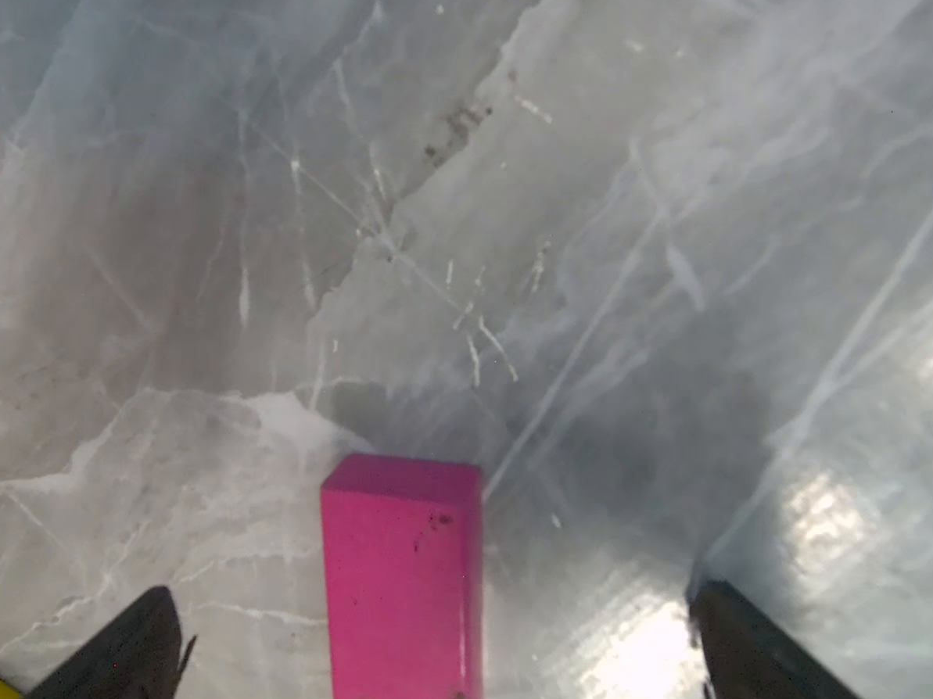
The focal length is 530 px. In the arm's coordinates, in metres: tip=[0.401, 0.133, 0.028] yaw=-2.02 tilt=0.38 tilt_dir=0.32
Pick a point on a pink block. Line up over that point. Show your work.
Pink block: at (402, 511)
Spot straight below the gripper: (447, 609)
Offset right in the picture ≈ -0.008 m
Offset up in the picture ≈ 0.017 m
Picture right, in the arm's axes = (cos(yaw), sin(yaw)) = (cos(-2.02), sin(-2.02)) = (-0.434, -0.901)
Picture up, in the arm's axes = (-sin(yaw), cos(yaw)) = (0.901, -0.434)
Move = offset right × picture right + offset up × picture up = -0.008 × (-0.434, -0.901) + 0.017 × (0.901, -0.434) = (0.019, 0.000) m
New position = tip + move = (0.401, 0.133) + (0.019, 0.000) = (0.420, 0.133) m
Length of the move = √(0.019² + 0.000²) = 0.019 m
Lined up already (within 0.02 m)? 0.019 < 0.02, so yes
